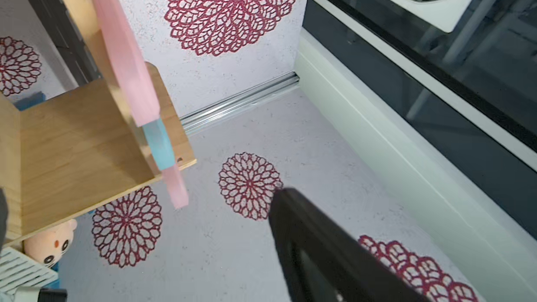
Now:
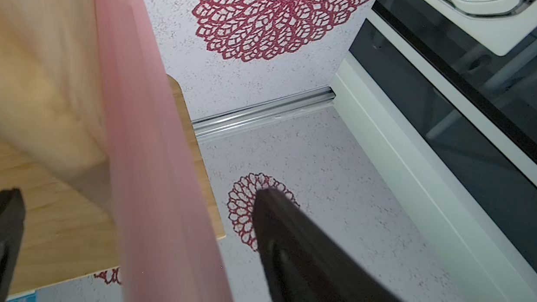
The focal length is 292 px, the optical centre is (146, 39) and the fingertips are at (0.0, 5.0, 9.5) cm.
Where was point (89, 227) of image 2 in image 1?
[100, 172]
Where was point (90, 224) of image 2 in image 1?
[100, 169]
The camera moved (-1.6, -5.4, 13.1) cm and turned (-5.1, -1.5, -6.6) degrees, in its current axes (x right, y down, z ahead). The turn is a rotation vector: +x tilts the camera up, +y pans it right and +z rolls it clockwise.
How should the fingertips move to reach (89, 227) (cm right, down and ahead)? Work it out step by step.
In image 1: (100, 172)
Lens distortion: small
Corrected for the turn = (100, 172) rotated by (5.1, 1.5, 6.6) degrees = (96, 136)
Shift in y = 136 − 227 = -91 px
Pixels from centre = 136 − 39 = 97 px
Depth = (focal length × move down − pixels from centre × move ahead) ÷ shift = (292 × (-5.4) − 97 × 13.1) ÷ (-91) = (-1576.8 − 1270.7) ÷ (-91) = -2847.5 ÷ (-91) = 31.3 cm
Right of the camera ≈ -6.1 cm
Down from the camera ≈ 18.9 cm
Offset = (right, down, depth) − fingertips = (-6.1, 18.9, 31.3) − (0.0, 5.0, 9.5) = (-6.1, 13.9, 21.8) cm
Between the fingers? no
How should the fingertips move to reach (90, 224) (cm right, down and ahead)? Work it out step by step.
In image 1: (100, 169)
Lens distortion: small
Corrected for the turn = (100, 169) rotated by (5.1, 1.5, 6.6) degrees = (97, 133)
Shift in y = 133 − 224 = -91 px
Pixels from centre = 133 − 39 = 94 px
Depth = (focal length × move down − pixels from centre × move ahead) ÷ shift = (292 × (-5.4) − 94 × 13.1) ÷ (-91) = (-1576.8 − 1231.4) ÷ (-91) = -2808.2 ÷ (-91) = 30.9 cm
Right of the camera ≈ -6.0 cm
Down from the camera ≈ 18.3 cm
Offset = (right, down, depth) − fingertips = (-6.0, 18.3, 30.9) − (0.0, 5.0, 9.5) = (-6.0, 13.3, 21.4) cm
Between the fingers? no
